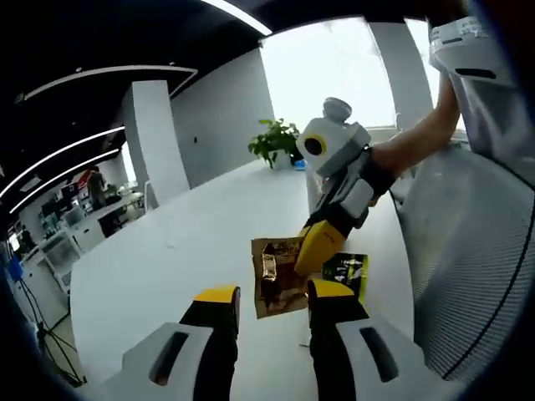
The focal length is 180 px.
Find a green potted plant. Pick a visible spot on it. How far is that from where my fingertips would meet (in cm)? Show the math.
Where the fingertips would meet: at (267, 268), depth: about 12.4 cm
Green potted plant: at (273, 145), depth: about 106.5 cm
Forward = object depth - fingertip depth = 106.5 - 12.4 = 94.1 cm
Right of the fingertips: about 2.0 cm
Down from the fingertips: about -38.9 cm
Total distance = sqrt(forward^2 + right^2 + down^2) = sqrt(94.1^2 + 2.0^2 + (-38.9)^2) = 101.8 cm
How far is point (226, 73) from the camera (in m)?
2.412
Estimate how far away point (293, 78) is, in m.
2.118
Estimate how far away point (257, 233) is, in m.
0.451
